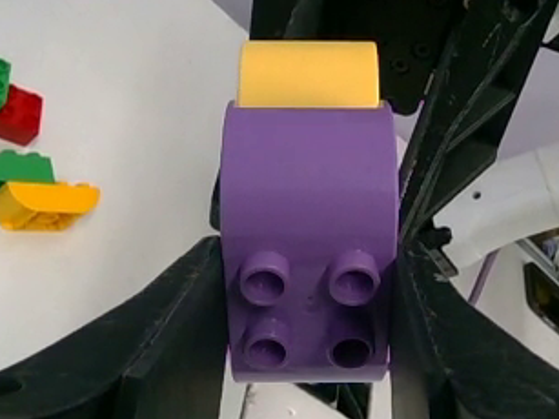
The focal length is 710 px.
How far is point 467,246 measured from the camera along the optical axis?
1.701ft

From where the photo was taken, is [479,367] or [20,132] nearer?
[479,367]

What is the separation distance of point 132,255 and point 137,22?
22.4cm

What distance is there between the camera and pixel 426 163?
0.573 feet

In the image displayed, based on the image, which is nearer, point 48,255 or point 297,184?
point 297,184

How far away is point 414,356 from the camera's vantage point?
9.1 cm

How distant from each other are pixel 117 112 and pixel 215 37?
6.85 inches

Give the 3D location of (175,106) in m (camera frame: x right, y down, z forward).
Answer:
(-0.088, -0.088, 0.613)

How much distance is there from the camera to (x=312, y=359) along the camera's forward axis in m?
0.138

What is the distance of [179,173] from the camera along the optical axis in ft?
1.908

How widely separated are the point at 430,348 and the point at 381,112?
5.5 cm

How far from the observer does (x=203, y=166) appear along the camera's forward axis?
60.4 cm

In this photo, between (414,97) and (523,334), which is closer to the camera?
(414,97)

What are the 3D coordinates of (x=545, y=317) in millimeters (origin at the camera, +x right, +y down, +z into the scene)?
(357, 145, 938)

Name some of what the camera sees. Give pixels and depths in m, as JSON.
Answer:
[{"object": "purple brick", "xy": [304, 246], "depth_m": 0.126}]

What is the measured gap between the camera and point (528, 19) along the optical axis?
174 millimetres

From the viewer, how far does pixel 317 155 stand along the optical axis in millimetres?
125

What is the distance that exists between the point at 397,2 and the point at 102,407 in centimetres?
17.1
